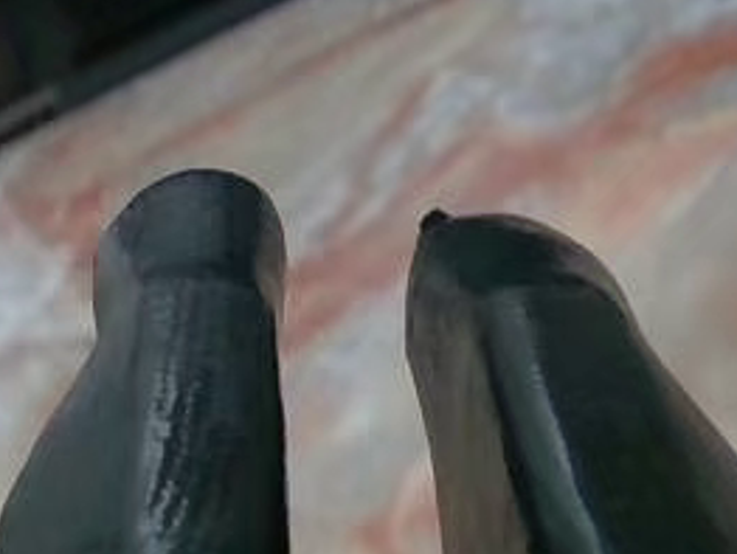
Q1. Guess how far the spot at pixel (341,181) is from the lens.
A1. 538 mm.

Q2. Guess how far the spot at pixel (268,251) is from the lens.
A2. 93 mm.

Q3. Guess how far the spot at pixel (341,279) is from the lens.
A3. 468 mm.

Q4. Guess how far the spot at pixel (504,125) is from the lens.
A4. 508 mm.

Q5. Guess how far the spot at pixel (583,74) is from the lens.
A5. 511 mm.

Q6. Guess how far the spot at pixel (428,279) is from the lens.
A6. 96 mm.

